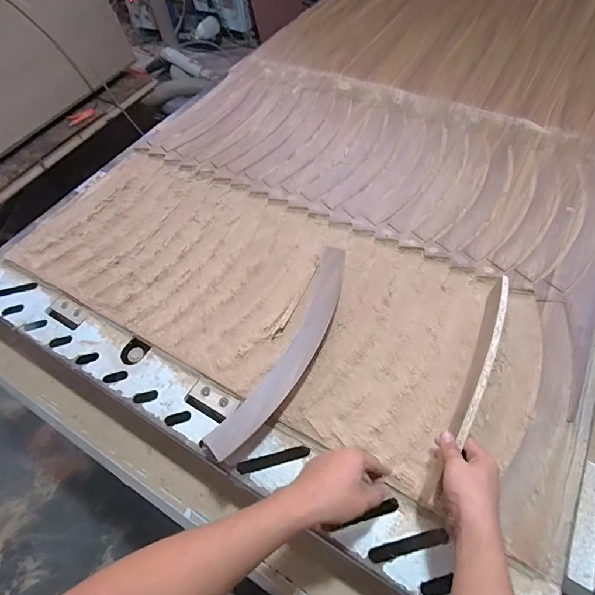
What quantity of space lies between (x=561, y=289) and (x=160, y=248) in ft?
2.864

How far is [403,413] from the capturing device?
675 mm

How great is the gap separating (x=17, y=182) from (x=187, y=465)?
177.5 cm

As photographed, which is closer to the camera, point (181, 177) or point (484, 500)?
point (484, 500)

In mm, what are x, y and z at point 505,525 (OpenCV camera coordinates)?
(311, 341, 582)

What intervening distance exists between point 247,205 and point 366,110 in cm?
50.4

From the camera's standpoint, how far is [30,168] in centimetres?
189.8

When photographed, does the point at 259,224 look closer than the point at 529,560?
No

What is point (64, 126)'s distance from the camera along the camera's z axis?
78.29 inches

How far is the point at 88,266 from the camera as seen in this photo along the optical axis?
0.902 metres

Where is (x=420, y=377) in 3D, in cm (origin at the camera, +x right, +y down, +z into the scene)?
(22.4, 14.6, 70.9)

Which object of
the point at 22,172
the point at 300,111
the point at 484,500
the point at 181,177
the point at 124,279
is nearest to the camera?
the point at 484,500

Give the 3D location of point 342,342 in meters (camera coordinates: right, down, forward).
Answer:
(0.088, 0.086, 0.751)

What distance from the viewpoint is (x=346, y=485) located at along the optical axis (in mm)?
483

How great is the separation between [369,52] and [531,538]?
1.470 metres

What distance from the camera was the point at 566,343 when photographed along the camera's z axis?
71.6 cm

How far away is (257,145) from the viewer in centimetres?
110.7

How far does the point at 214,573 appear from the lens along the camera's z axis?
386 mm

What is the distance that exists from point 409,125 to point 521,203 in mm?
397

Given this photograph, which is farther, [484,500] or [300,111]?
[300,111]

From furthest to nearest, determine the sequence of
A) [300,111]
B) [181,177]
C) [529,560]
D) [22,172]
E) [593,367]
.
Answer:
1. [22,172]
2. [300,111]
3. [181,177]
4. [593,367]
5. [529,560]

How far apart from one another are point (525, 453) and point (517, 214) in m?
0.547

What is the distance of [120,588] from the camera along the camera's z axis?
34.8 centimetres
